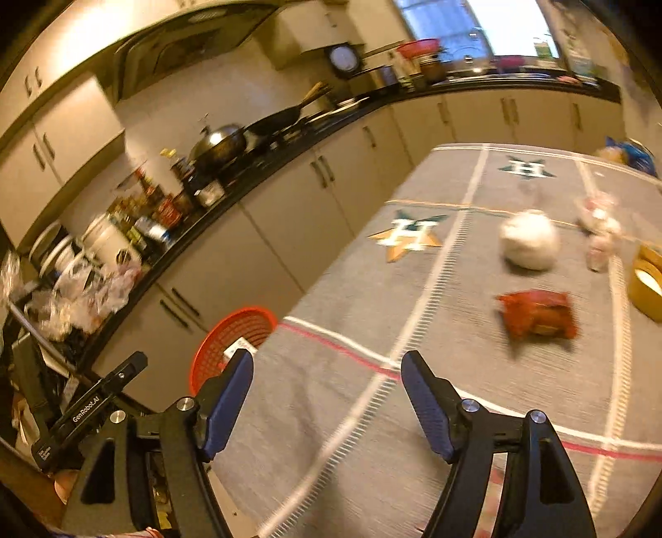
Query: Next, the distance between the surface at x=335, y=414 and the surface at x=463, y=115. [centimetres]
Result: Roughly 150.9 centimetres.
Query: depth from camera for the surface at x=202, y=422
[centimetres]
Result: Roughly 6.5 centimetres.
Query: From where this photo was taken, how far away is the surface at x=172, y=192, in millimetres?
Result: Roughly 1055 millimetres.
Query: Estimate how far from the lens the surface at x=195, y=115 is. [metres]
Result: Roughly 1.006 metres.
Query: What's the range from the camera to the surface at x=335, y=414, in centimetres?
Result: Roughly 18.8 centimetres.
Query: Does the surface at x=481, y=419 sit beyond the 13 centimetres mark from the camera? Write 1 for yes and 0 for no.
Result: 0
